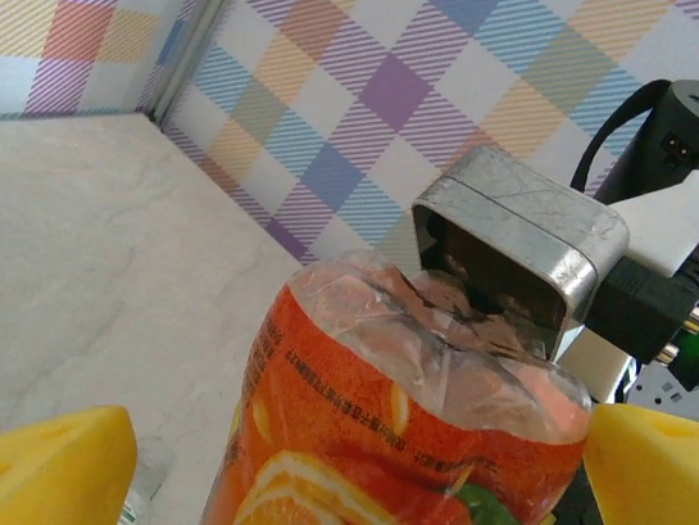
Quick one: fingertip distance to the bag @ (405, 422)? Something like 0.8 in.
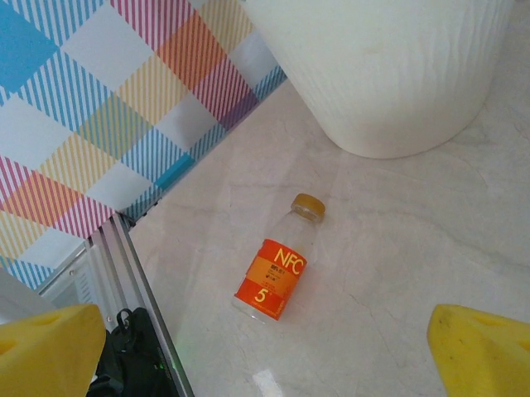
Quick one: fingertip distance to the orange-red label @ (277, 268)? Something like 10.6 in.
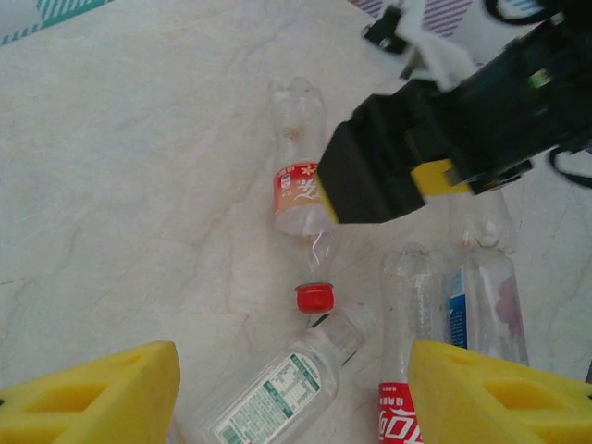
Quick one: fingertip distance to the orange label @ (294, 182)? Something like 9.4 in.
